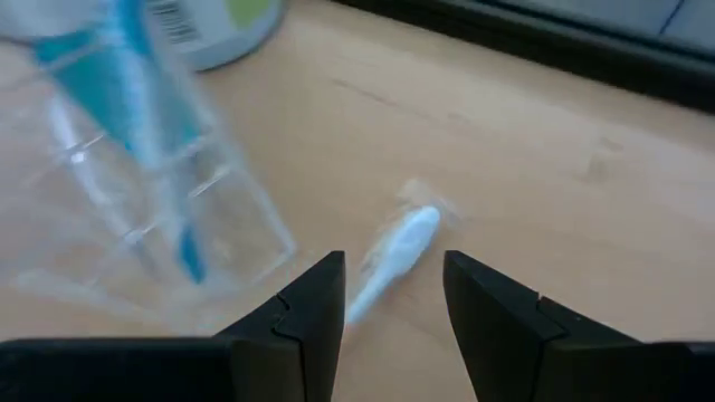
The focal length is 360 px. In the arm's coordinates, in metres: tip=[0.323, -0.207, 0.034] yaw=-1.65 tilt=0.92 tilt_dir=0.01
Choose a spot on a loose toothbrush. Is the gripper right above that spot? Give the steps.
Loose toothbrush: pixel (392, 260)
Where the gripper would land: (398, 299)
Gap right in the image ≈ -0.001 m
Gap up in the image ≈ 0.014 m
Image right, in the arm's axes = (cos(yaw), sin(yaw)) = (cos(-1.65), sin(-1.65)) = (-0.079, -0.997)
Image up, in the arm's axes = (-sin(yaw), cos(yaw)) = (0.997, -0.079)
Move = gap right · image right + gap up · image up = -0.001 · (-0.079, -0.997) + 0.014 · (0.997, -0.079) = (0.014, 0.000) m
New position = tip + move = (0.323, -0.207) + (0.014, 0.000) = (0.337, -0.207) m
Distance to move = √(0.014² + 0.000²) = 0.014 m
Lined up (within 0.02 m)? 0.014 < 0.02, so yes
